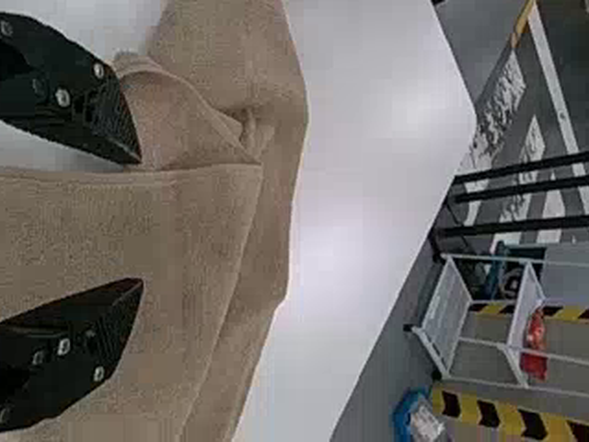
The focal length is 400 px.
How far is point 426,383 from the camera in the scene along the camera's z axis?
2175mm

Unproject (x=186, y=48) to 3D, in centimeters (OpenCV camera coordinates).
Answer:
(-9.6, -15.3, 35.1)

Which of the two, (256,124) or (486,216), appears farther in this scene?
(486,216)

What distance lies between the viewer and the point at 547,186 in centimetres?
223.0

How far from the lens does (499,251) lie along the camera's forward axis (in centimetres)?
274.0

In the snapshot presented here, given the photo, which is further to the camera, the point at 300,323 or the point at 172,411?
the point at 300,323

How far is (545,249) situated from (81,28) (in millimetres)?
2839

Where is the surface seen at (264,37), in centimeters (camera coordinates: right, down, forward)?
(-3.1, -18.6, 40.2)

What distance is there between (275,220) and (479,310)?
7.832ft

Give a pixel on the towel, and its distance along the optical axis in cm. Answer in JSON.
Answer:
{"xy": [118, 221], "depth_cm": 30.2}

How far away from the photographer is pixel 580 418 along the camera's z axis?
1737 mm

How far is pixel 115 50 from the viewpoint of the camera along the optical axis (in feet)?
1.085

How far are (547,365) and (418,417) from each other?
2.236 feet

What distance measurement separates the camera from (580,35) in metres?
6.110

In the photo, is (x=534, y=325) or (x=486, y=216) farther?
(x=486, y=216)

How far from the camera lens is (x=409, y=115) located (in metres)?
0.674

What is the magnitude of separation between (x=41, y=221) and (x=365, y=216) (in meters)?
0.395

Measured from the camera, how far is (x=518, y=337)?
1832 millimetres
